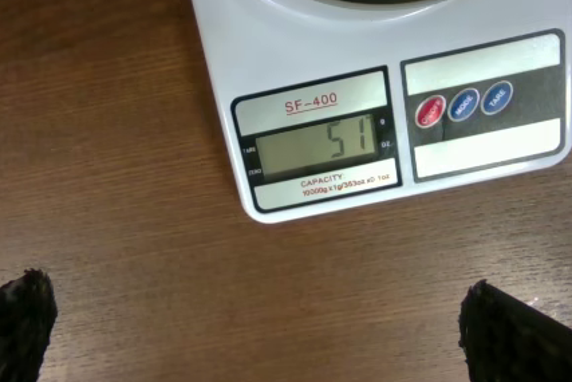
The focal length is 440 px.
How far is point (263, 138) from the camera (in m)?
0.192
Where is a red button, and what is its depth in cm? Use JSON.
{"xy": [433, 107], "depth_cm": 18.9}
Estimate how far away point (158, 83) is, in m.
0.209
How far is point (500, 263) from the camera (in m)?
0.221
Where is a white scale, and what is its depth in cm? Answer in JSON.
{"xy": [386, 106], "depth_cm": 18.9}
